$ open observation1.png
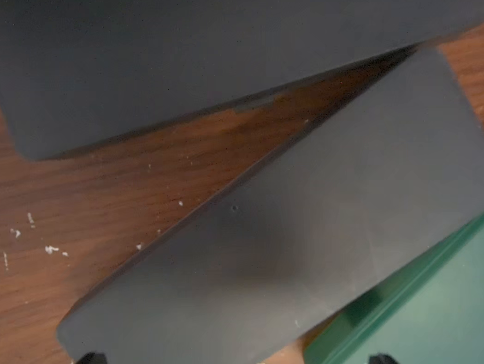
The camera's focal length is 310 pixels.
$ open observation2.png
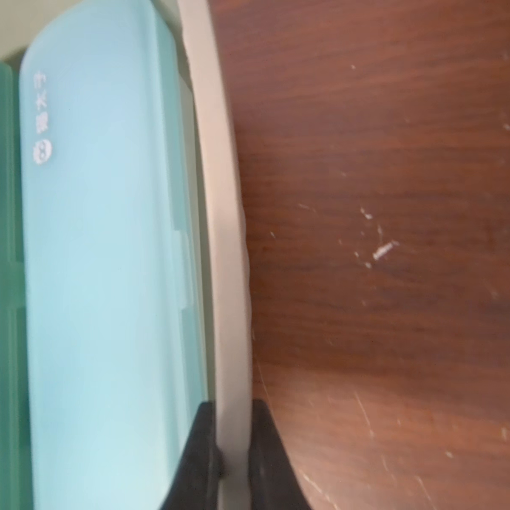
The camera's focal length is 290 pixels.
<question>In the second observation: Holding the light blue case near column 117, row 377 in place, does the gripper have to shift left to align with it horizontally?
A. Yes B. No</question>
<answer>A</answer>
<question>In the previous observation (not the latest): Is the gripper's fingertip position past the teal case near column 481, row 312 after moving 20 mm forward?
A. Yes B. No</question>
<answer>B</answer>
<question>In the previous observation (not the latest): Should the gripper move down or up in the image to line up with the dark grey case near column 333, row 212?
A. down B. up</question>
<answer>B</answer>
